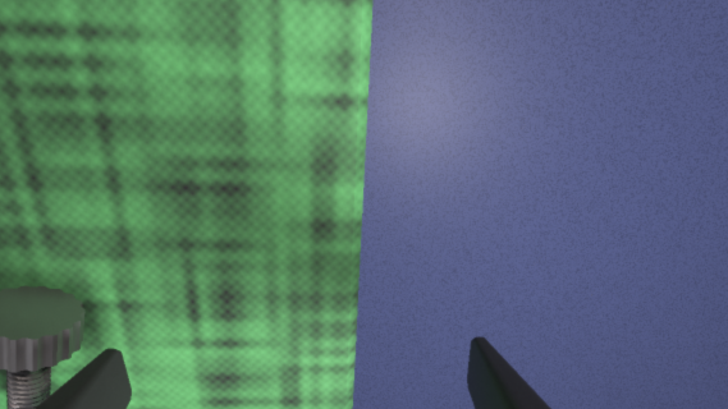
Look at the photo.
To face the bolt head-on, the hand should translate 4.9 centimetres left and 1.2 centimetres up.
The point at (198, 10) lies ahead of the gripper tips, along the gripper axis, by 1.3 centimetres.
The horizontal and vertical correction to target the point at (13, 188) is 5.5 centimetres left and 3.5 centimetres up.
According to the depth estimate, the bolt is 8.9 centimetres from the camera.
